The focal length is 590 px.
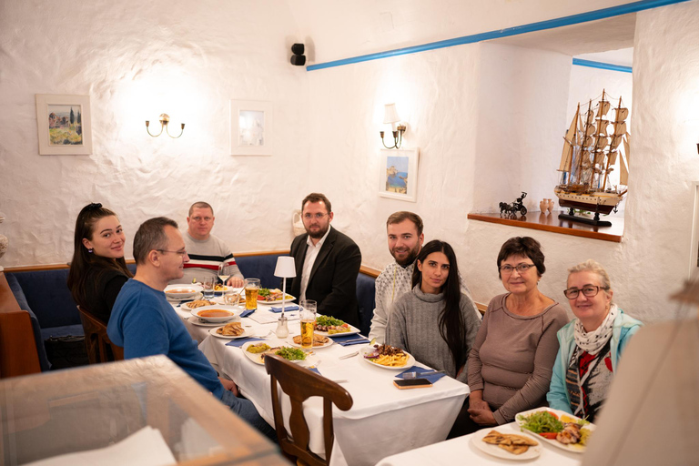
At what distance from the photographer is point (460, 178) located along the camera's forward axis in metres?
4.55

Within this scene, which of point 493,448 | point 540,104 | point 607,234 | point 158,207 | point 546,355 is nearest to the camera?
point 493,448

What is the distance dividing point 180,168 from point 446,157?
2771 millimetres

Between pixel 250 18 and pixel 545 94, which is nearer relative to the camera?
pixel 545 94

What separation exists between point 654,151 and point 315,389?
232 centimetres

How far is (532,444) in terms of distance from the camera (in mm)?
1979

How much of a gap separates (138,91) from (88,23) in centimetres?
71

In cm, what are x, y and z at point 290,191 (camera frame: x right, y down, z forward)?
(-66, -46, 658)

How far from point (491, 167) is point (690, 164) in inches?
61.2

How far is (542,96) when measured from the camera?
457 cm

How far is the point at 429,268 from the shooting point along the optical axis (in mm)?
3230

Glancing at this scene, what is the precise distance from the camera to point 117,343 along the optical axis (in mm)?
2680

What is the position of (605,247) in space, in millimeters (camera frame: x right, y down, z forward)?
(1525, 84, 3506)

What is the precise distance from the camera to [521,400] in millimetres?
2828

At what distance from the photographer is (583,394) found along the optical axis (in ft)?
8.39

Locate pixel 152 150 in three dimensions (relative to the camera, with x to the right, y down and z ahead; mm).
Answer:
(-1927, -805, 5758)

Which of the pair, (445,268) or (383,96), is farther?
(383,96)

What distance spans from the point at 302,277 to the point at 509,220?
5.58 ft

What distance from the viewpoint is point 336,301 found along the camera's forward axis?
14.7 feet

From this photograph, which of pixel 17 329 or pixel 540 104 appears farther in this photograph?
pixel 540 104

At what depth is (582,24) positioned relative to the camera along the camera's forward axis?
11.7 feet

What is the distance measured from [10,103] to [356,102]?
3.07m

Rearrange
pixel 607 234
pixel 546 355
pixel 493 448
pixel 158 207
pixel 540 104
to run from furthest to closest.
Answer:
pixel 158 207, pixel 540 104, pixel 607 234, pixel 546 355, pixel 493 448
